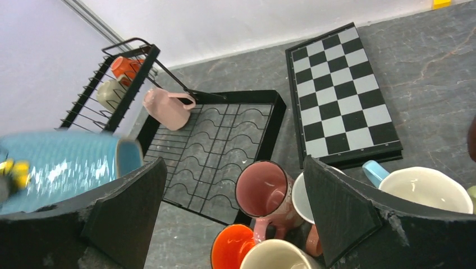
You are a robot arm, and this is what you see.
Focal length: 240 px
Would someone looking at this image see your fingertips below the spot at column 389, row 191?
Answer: No
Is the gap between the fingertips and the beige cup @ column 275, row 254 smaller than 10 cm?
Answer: No
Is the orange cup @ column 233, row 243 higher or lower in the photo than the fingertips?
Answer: Lower
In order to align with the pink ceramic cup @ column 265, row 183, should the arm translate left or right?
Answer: Right
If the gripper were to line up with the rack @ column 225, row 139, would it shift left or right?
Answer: Left
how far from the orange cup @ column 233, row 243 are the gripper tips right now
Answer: 30.1 cm
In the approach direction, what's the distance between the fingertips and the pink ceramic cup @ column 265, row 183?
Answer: 12.2 cm
